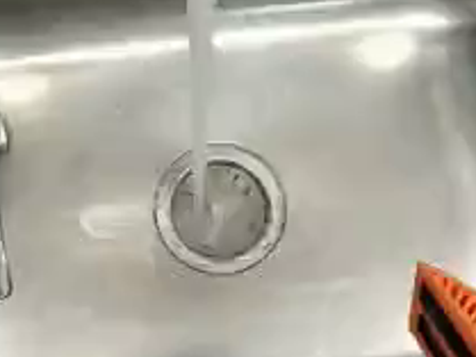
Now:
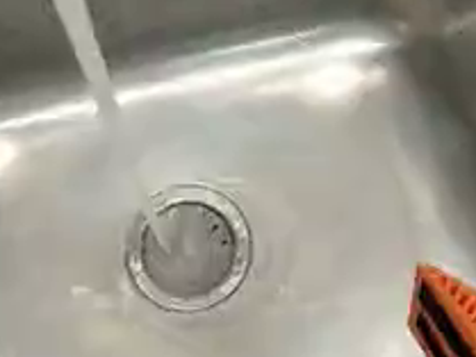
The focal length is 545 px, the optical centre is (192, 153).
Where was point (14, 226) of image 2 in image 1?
[42, 166]
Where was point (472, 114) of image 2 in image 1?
out of view
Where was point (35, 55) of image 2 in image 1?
out of view
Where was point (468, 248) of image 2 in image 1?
out of view
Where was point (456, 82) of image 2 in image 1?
out of view
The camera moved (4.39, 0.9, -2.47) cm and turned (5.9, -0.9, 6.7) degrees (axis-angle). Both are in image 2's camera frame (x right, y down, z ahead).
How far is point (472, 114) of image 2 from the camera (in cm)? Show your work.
Same point in image 1: out of view, so can't triangulate
Estimated depth: about 44.6 cm
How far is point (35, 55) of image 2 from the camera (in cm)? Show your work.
Same point in image 1: out of view, so can't triangulate
Estimated depth: about 47.5 cm
